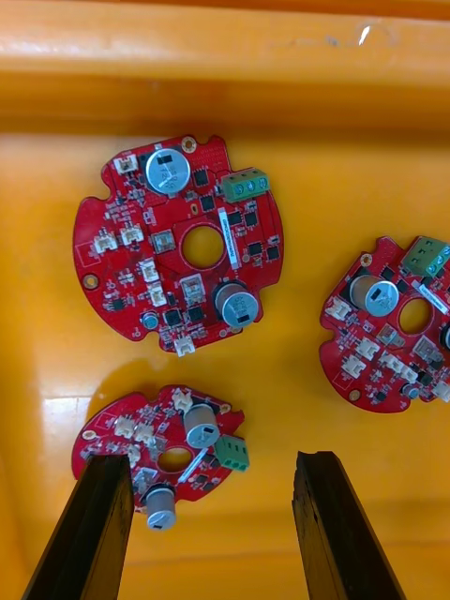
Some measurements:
camera range to the point at 149,122 (centimeters): 14.3
the larger-looking board at 179,246 ↔ the point at 192,310 distance (centimeters): 3.0
closer: the point at 430,146 or the point at 330,39: point at 330,39
range to the larger-looking board at 179,246 (centimeters): 15.8
Distance (the point at 351,162, the point at 159,269) (centimeters): 9.6
Distance (the point at 316,212, the point at 430,146) (centimeters): 5.7
